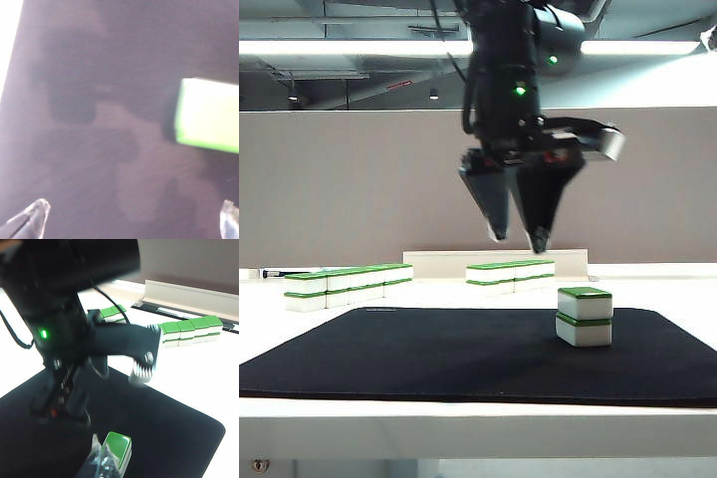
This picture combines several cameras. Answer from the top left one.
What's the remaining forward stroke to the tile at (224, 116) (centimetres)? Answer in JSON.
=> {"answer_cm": 4}
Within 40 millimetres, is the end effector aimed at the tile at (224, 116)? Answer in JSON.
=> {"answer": false}
